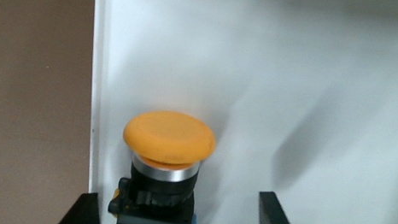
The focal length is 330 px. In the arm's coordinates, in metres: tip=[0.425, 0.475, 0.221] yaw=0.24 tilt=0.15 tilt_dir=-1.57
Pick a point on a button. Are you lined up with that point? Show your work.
Button: pixel (161, 193)
Where the gripper would land: (178, 202)
Error right in the picture ≈ -0.004 m
Error up in the picture ≈ 0.020 m
Picture right, in the arm's axes = (cos(yaw), sin(yaw)) = (cos(0.24), sin(0.24)) = (0.971, 0.238)
Picture up, in the arm's axes = (-sin(yaw), cos(yaw)) = (-0.238, 0.971)
Move = error right × picture right + error up × picture up = -0.004 × (0.971, 0.238) + 0.020 × (-0.238, 0.971) = (-0.009, 0.018) m
Goal = tip + move = (0.425, 0.475) + (-0.009, 0.018) = (0.416, 0.493) m
Distance to move = √((-0.009)² + 0.018²) = 0.02012 m
Lined up (within 0.02 m)? 0.02012 ≥ 0.02, so no
